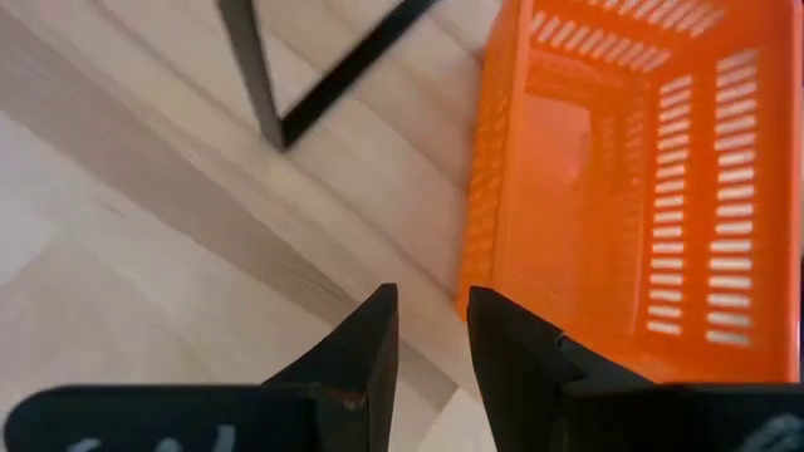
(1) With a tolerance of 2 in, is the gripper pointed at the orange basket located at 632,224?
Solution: no
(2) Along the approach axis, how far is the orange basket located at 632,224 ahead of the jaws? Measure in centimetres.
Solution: 8.6 cm
